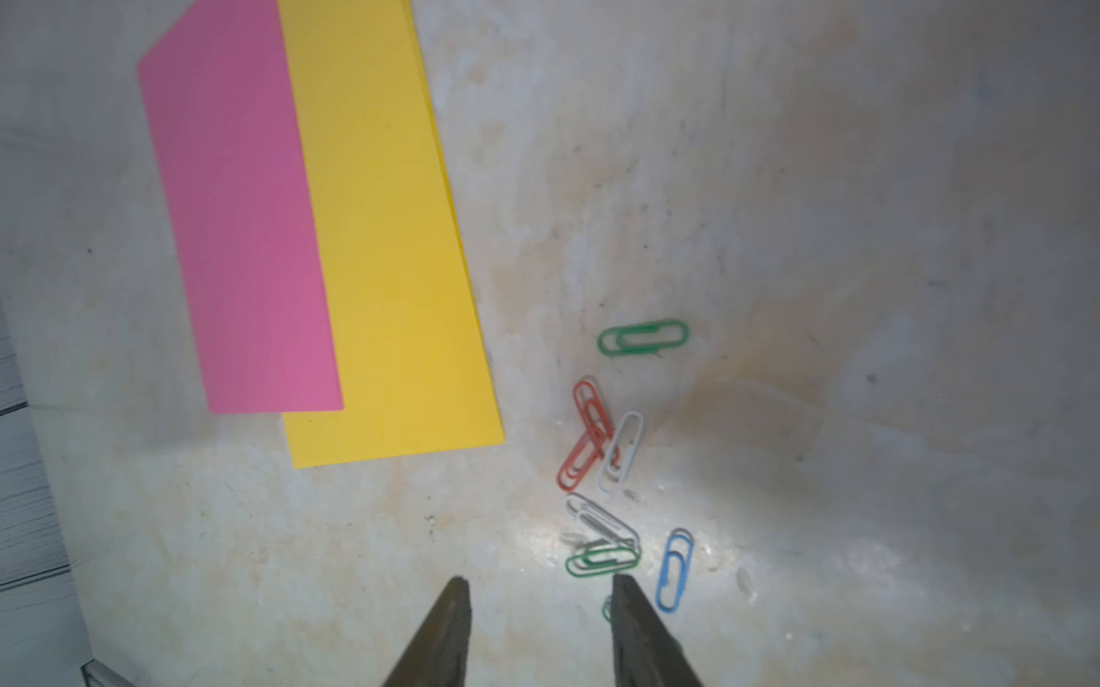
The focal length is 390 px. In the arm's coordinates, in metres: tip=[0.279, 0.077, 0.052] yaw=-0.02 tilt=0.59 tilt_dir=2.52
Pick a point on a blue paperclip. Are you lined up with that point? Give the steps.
Blue paperclip: pixel (682, 533)
Spot straight below the gripper: (606, 507)
Error right in the picture ≈ 0.024 m
Error up in the picture ≈ -0.003 m
Picture right, in the arm's axes = (cos(yaw), sin(yaw)) = (cos(-0.02), sin(-0.02)) = (1.000, -0.020)
Picture up, in the arm's axes = (-sin(yaw), cos(yaw)) = (0.020, 1.000)
Move = error right * picture right + error up * picture up = 0.024 * (1.000, -0.020) + (-0.003) * (0.020, 1.000) = (0.024, -0.003) m
New position = tip + move = (0.279, 0.077) + (0.024, -0.003) = (0.303, 0.074) m
Distance to move = sqrt(0.024^2 + (-0.003)^2) = 0.024 m
Lined up (within 0.02 m)? 0.024 >= 0.02, so no
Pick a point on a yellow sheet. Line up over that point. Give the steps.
Yellow sheet: pixel (407, 332)
Spot straight below the gripper: (606, 507)
Error right in the picture ≈ -0.089 m
Error up in the picture ≈ 0.053 m
Picture right, in the arm's axes = (cos(yaw), sin(yaw)) = (cos(-0.02), sin(-0.02)) = (1.000, -0.020)
Picture up, in the arm's axes = (-sin(yaw), cos(yaw)) = (0.020, 1.000)
Move = error right * picture right + error up * picture up = -0.089 * (1.000, -0.020) + 0.053 * (0.020, 1.000) = (-0.088, 0.055) m
New position = tip + move = (0.279, 0.077) + (-0.088, 0.055) = (0.191, 0.132) m
Distance to move = sqrt((-0.088)^2 + 0.055^2) = 0.104 m
Lined up already (within 0.02 m)? 0.104 >= 0.02, so no
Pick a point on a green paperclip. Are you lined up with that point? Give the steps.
Green paperclip: pixel (632, 330)
Spot straight below the gripper: (606, 507)
Error right in the picture ≈ 0.007 m
Error up in the picture ≈ 0.057 m
Picture right, in the arm's axes = (cos(yaw), sin(yaw)) = (cos(-0.02), sin(-0.02)) = (1.000, -0.020)
Picture up, in the arm's axes = (-sin(yaw), cos(yaw)) = (0.020, 1.000)
Move = error right * picture right + error up * picture up = 0.007 * (1.000, -0.020) + 0.057 * (0.020, 1.000) = (0.008, 0.057) m
New position = tip + move = (0.279, 0.077) + (0.008, 0.057) = (0.287, 0.134) m
Distance to move = sqrt(0.008^2 + 0.057^2) = 0.058 m
Lined up (within 0.02 m)? 0.058 >= 0.02, so no
